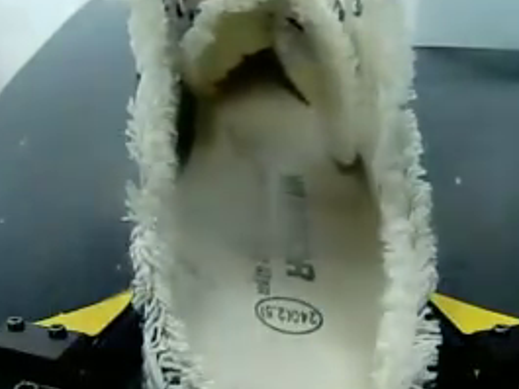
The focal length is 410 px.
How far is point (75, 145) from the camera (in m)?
0.212
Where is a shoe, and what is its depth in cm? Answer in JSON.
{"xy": [279, 198], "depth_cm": 13.5}
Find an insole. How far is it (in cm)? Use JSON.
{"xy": [279, 259], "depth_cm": 11.3}
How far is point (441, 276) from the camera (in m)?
0.141
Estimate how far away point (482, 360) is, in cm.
6.7
